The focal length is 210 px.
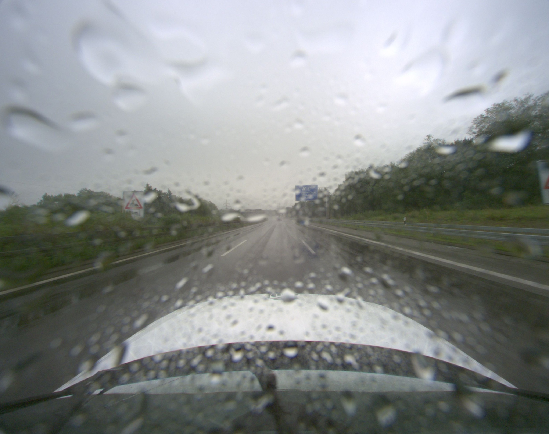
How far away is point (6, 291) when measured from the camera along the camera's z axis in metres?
5.29

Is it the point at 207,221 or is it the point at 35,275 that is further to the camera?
the point at 207,221

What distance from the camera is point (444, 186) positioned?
3052 cm

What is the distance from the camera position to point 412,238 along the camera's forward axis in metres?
12.7

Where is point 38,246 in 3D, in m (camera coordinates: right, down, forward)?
(-7.79, 0.98, 6.67)

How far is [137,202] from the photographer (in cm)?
1229

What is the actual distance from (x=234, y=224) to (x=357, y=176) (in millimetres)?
41430

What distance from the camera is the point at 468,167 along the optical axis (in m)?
25.5

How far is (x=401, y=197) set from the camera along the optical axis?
34608 mm

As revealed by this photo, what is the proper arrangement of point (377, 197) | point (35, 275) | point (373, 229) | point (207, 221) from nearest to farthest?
1. point (35, 275)
2. point (373, 229)
3. point (207, 221)
4. point (377, 197)

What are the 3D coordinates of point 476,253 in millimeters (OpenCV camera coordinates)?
(7437, 1388, 7722)

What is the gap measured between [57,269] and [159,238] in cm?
616

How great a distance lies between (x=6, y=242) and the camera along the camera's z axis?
5.84 metres

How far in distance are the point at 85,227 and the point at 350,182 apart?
2262 inches

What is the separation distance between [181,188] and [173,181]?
0.58 metres

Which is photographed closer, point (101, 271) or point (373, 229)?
point (101, 271)

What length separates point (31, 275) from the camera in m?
5.86

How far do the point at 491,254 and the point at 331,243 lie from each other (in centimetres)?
4187

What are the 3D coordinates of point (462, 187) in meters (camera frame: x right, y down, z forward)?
(25.68, -3.92, 28.64)

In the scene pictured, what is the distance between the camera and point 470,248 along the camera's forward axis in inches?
342

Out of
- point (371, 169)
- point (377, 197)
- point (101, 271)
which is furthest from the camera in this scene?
point (371, 169)

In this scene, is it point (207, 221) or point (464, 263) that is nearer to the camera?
point (464, 263)

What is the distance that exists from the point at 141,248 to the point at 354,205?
52.3 metres
